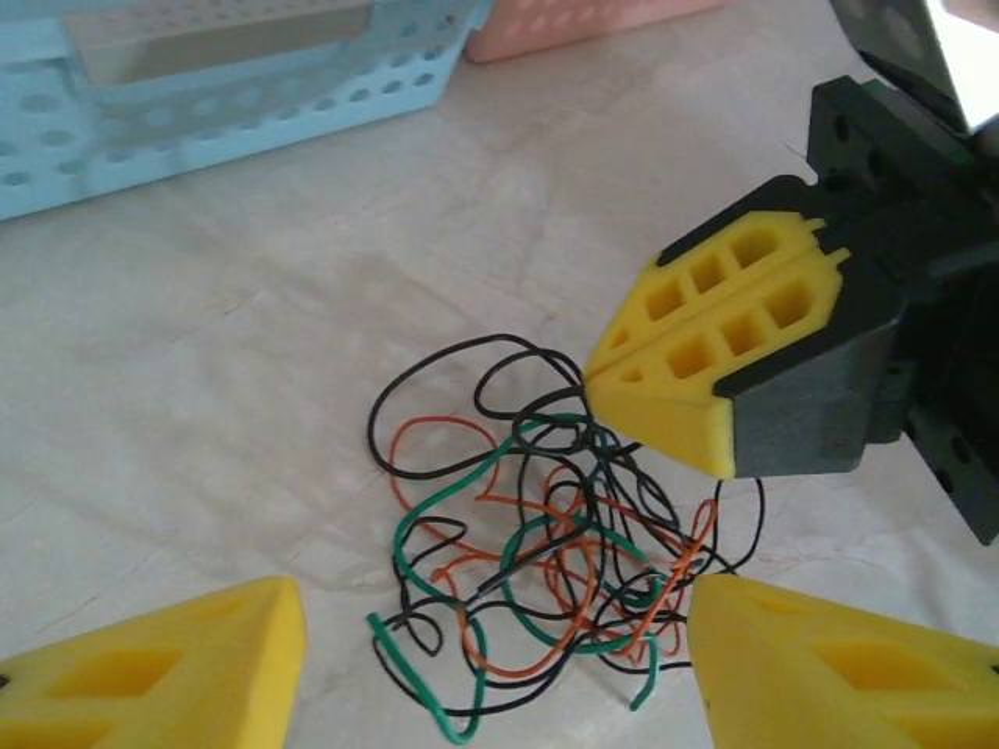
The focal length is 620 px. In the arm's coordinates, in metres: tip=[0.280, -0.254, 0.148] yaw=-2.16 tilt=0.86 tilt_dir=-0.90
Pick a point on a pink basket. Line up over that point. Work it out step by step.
Pink basket: pixel (522, 27)
Where the gripper would land: (367, 606)
Offset right in the picture ≈ 0.049 m
Offset up in the picture ≈ 0.243 m
Picture right, in the arm's axes = (cos(yaw), sin(yaw)) = (cos(-2.16), sin(-2.16)) = (-0.556, -0.831)
Picture up, in the arm's axes = (-sin(yaw), cos(yaw)) = (0.831, -0.556)
Move = offset right × picture right + offset up × picture up = 0.049 × (-0.556, -0.831) + 0.243 × (0.831, -0.556) = (0.175, -0.176) m
Goal = tip + move = (0.280, -0.254) + (0.175, -0.176) = (0.455, -0.430) m
Length of the move = √(0.175² + (-0.176)²) = 0.248 m
Already lined up (within 0.02 m)? 0.248 ≥ 0.02, so no
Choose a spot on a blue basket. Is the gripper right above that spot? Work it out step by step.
Blue basket: pixel (78, 139)
Where the gripper would land: (367, 606)
Offset right in the picture ≈ -0.100 m
Offset up in the picture ≈ 0.132 m
Picture right, in the arm's axes = (cos(yaw), sin(yaw)) = (cos(-2.16), sin(-2.16)) = (-0.556, -0.831)
Picture up, in the arm's axes = (-sin(yaw), cos(yaw)) = (0.831, -0.556)
Move = offset right × picture right + offset up × picture up = -0.100 × (-0.556, -0.831) + 0.132 × (0.831, -0.556) = (0.165, 0.010) m
Goal = tip + move = (0.280, -0.254) + (0.165, 0.010) = (0.445, -0.244) m
Length of the move = √(0.165² + 0.010²) = 0.165 m
Lined up (within 0.02 m)? 0.165 ≥ 0.02, so no
